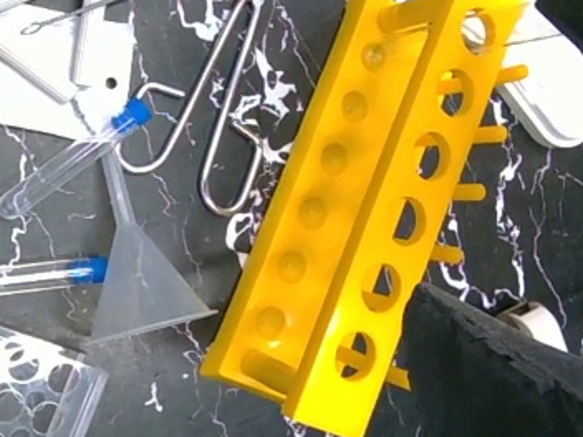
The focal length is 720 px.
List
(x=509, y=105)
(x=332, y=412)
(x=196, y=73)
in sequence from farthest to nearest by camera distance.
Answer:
1. (x=509, y=105)
2. (x=196, y=73)
3. (x=332, y=412)

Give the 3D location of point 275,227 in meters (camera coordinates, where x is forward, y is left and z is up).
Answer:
(0.382, 0.010, -0.005)

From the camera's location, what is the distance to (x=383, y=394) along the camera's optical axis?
44.3 cm

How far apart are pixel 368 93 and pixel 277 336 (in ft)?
0.468

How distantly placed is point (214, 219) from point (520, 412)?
0.943 ft

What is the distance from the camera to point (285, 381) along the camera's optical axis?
349 millimetres

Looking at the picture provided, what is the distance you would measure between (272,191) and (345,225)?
0.144 ft

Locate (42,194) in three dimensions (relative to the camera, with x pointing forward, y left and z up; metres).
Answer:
(0.323, 0.117, 0.011)

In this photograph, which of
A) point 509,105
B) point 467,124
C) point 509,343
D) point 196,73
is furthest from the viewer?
point 509,105

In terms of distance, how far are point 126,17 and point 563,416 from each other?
30.7 cm

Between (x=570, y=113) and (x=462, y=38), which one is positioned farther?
(x=570, y=113)

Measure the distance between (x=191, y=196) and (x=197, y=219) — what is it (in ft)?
0.042

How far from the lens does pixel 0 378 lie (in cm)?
32.2

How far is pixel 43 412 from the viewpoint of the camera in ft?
1.090

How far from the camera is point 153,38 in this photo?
1.163 ft

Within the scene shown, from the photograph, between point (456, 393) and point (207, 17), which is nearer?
point (456, 393)

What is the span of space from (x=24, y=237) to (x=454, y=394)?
254 mm

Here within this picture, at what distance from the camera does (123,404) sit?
1.174 feet

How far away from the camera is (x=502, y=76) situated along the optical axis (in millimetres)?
358

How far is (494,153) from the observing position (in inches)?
18.79

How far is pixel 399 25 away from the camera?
15.51 inches

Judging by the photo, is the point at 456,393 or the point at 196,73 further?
the point at 196,73

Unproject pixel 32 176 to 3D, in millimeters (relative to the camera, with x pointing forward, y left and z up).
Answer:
(319, 120, 20)
